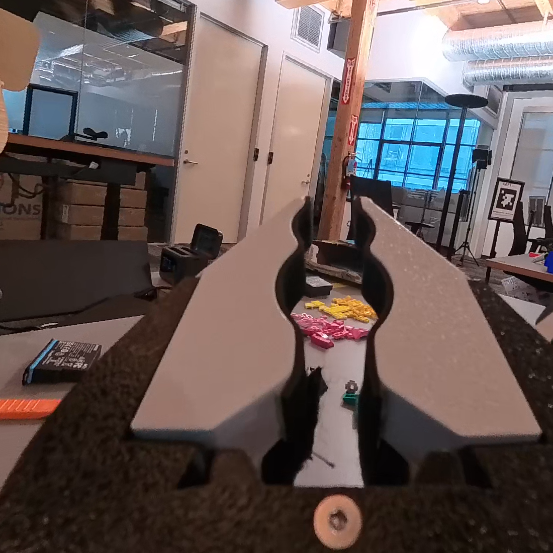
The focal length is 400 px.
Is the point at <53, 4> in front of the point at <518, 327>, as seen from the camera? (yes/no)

no

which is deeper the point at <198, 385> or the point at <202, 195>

the point at <202, 195>

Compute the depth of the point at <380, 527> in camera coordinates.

5.1 cm

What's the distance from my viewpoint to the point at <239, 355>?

7.9 cm

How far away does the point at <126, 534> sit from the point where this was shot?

5.4 cm

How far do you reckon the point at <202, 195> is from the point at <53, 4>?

206.6 cm

